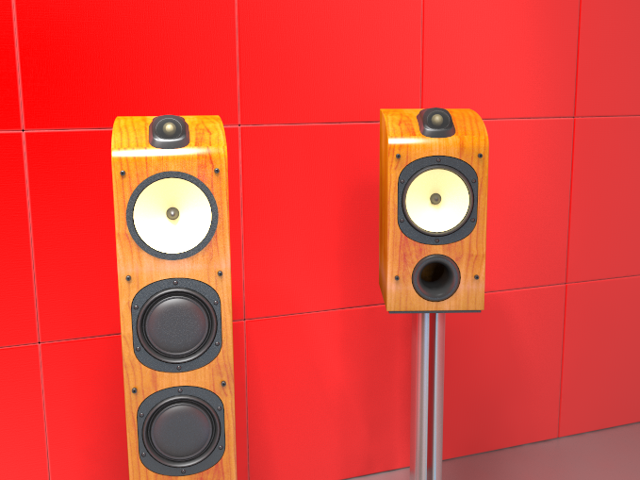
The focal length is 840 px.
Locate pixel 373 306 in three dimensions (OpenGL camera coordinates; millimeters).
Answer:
(148, -182, -2297)

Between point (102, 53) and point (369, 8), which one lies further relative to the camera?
point (369, 8)

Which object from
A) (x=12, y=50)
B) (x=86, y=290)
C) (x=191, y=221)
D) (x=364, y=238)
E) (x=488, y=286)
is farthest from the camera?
(x=488, y=286)

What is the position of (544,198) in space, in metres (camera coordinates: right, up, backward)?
(0.66, 0.12, -2.42)

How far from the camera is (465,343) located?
7.94 feet

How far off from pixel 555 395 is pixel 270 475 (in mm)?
925

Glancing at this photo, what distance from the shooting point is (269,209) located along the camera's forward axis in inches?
84.2

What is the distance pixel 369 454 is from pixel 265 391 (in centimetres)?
38

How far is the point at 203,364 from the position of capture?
159cm

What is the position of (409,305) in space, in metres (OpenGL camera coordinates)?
(0.19, -0.13, -1.72)

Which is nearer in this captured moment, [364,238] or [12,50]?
[12,50]

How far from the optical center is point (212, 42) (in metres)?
2.01

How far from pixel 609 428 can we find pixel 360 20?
153cm

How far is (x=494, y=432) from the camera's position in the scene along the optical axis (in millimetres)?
2513

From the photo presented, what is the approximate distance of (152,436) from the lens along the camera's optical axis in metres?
1.59

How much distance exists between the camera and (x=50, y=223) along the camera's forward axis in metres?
1.96

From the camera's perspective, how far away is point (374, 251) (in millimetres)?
2265

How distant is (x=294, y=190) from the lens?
2153 millimetres

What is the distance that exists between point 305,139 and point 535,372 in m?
1.03

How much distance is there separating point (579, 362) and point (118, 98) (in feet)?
5.20

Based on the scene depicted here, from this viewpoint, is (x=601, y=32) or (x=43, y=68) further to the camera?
(x=601, y=32)

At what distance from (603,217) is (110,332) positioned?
147 centimetres

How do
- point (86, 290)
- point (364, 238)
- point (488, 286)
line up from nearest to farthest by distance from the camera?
point (86, 290) → point (364, 238) → point (488, 286)
